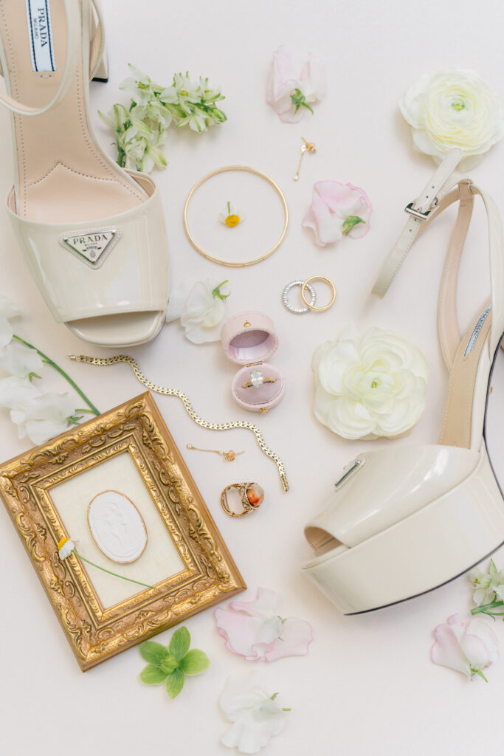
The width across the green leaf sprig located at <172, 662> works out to 4.2cm.
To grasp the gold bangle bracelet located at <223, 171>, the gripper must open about 6.8cm.
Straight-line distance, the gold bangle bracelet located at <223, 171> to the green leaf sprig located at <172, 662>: 32.0cm.
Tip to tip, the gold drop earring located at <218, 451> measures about 3.7cm.
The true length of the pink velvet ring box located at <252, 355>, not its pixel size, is 6.5cm.
